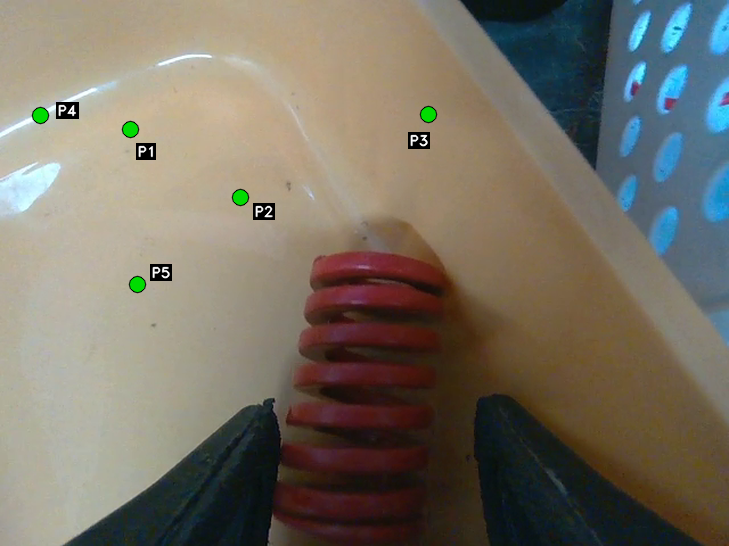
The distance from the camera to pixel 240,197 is 11.9 centimetres.
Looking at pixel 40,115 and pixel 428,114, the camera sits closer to pixel 428,114.
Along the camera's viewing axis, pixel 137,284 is 11.3 centimetres out.
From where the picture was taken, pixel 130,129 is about 12.3 centimetres away.
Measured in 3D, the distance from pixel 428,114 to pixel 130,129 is 9.2 centimetres.
